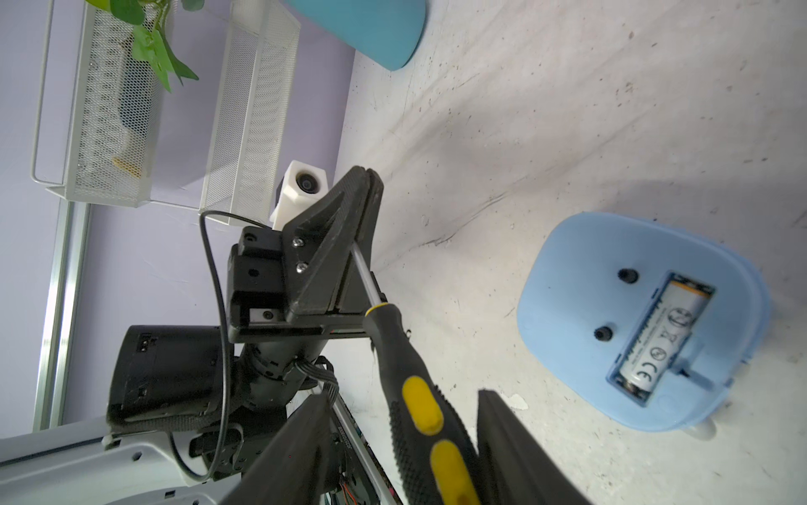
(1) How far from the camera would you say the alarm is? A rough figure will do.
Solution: about 0.15 meters
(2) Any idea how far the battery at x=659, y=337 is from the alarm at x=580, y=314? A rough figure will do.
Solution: about 0.03 meters
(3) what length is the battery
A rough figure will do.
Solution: about 0.06 meters
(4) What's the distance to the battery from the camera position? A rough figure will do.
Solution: about 0.13 meters
